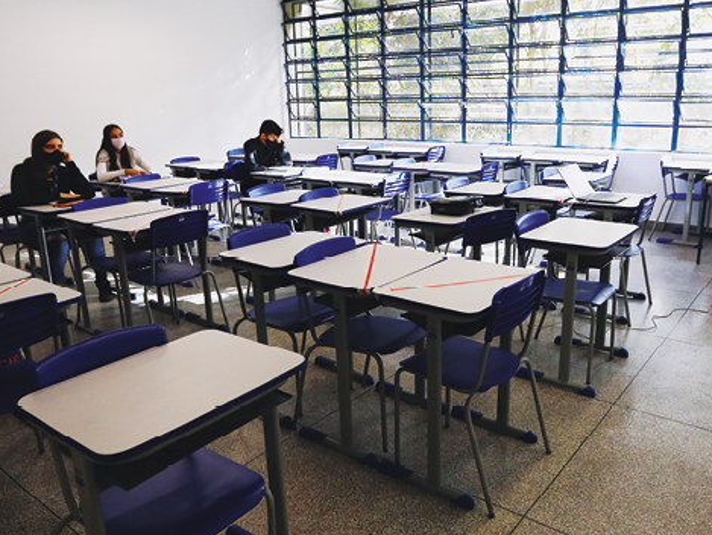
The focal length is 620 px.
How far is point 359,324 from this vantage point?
119 inches

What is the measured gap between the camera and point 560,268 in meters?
4.51

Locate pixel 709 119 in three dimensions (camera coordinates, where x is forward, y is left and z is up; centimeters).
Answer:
(732, -427, 177)

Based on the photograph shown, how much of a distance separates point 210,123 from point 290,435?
8508 millimetres

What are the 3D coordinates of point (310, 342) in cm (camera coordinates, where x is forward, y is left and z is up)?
(419, 30, -51)

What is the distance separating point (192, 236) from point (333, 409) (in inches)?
69.7

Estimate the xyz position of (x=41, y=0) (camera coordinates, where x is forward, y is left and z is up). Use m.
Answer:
(8.43, 4.05, 3.44)

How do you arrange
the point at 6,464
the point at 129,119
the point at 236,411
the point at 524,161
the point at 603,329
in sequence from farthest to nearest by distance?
1. the point at 129,119
2. the point at 524,161
3. the point at 603,329
4. the point at 6,464
5. the point at 236,411

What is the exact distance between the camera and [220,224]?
6.36 m

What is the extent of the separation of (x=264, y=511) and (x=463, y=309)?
1119 millimetres

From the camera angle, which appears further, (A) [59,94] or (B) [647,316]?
(A) [59,94]

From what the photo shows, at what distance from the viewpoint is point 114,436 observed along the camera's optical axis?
4.80ft

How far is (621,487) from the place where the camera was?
244 centimetres

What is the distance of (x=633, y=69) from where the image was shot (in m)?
7.75

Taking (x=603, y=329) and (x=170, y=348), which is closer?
(x=170, y=348)

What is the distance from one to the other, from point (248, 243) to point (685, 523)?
240 cm

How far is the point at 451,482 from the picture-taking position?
2.53m

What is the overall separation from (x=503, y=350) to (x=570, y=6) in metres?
6.98

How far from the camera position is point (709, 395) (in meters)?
3.17

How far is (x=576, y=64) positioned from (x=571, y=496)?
282 inches

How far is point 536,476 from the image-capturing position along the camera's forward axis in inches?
99.9

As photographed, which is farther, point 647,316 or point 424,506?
point 647,316

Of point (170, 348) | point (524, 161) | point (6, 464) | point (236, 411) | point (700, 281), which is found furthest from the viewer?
point (524, 161)
